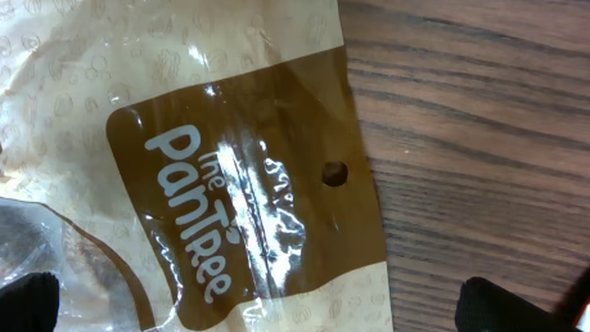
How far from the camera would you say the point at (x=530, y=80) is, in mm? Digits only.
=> 114
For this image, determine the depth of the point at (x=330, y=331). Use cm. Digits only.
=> 14.9
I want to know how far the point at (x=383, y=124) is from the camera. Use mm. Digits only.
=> 121
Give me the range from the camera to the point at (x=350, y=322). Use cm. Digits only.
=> 14.9
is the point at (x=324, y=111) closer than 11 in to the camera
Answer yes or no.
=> Yes.
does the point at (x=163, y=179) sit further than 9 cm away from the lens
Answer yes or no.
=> Yes.
